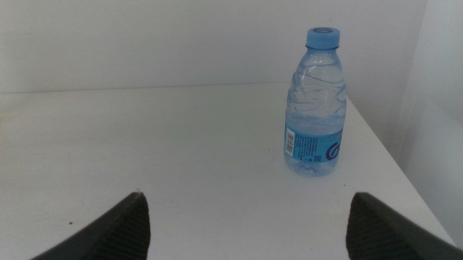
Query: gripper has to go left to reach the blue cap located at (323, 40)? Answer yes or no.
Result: No
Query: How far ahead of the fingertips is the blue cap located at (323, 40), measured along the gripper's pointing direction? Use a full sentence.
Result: The along-axis distance from the fingertips to the blue cap located at (323, 40) works out to 22.2 cm.
